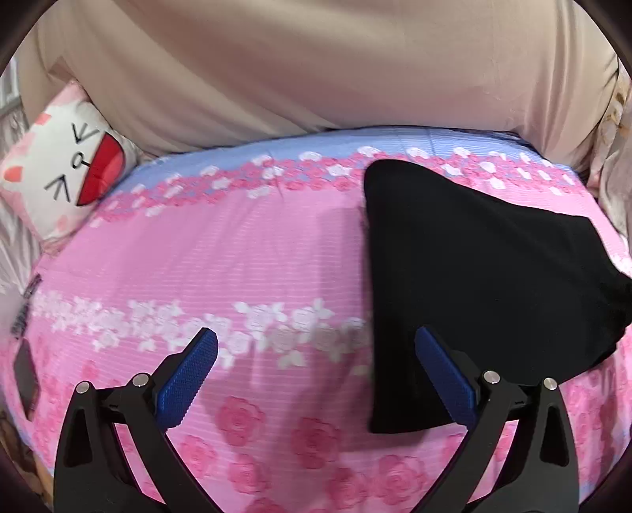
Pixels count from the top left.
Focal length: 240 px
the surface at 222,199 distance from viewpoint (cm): 33.3
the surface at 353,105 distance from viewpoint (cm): 36.1
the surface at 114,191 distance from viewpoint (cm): 44.0
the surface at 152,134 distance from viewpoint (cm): 41.3
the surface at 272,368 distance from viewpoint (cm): 16.9
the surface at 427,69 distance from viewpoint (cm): 27.0
